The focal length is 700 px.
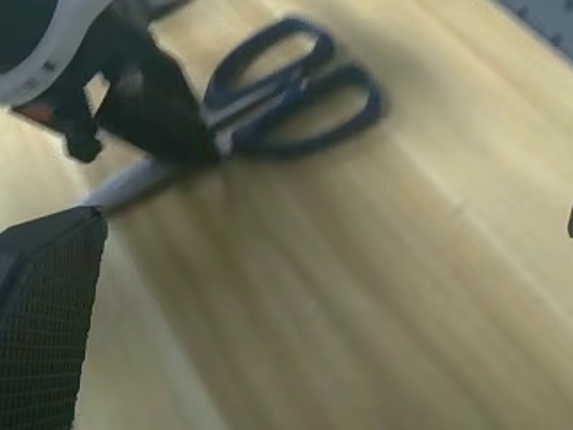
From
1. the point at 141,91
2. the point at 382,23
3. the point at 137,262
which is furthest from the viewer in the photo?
the point at 382,23

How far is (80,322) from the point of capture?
3.66 inches

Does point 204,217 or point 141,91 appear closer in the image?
point 141,91

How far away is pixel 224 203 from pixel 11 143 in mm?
123

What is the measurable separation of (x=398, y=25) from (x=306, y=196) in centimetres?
11.7

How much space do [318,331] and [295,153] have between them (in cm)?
8.9

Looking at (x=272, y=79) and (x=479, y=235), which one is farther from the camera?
(x=272, y=79)

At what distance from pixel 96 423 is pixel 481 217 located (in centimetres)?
18.5

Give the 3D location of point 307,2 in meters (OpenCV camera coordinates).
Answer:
(0.012, -0.121, 0.390)

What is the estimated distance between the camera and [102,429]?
283 mm

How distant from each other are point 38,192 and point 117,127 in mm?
83

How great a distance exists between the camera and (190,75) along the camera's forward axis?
0.37 meters

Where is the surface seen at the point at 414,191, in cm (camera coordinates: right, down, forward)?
(5.9, -1.1, 32.4)

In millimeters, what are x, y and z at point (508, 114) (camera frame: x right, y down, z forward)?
(108, -49, 339)

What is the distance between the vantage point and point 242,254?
0.32m

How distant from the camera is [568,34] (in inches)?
13.40

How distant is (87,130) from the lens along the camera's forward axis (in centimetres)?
27.7

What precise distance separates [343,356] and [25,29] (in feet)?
0.58

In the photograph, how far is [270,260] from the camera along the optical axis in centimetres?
31.4

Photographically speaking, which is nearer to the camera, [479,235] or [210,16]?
[479,235]

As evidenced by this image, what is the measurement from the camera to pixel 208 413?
0.931 feet

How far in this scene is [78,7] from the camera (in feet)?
0.78

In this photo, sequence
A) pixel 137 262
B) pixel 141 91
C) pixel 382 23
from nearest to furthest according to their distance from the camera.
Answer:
pixel 141 91 → pixel 137 262 → pixel 382 23
